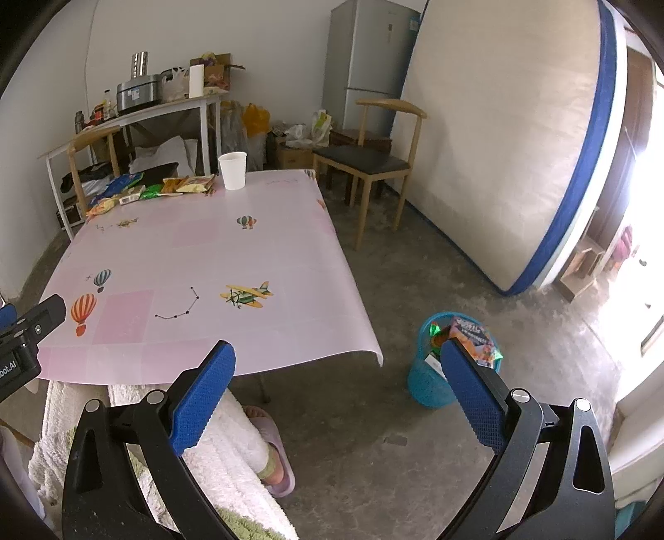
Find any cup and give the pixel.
x=233, y=171
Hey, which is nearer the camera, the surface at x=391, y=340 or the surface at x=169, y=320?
The surface at x=169, y=320
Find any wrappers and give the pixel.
x=154, y=189
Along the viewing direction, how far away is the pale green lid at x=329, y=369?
Not visible
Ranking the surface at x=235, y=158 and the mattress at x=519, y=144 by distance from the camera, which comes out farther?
The mattress at x=519, y=144
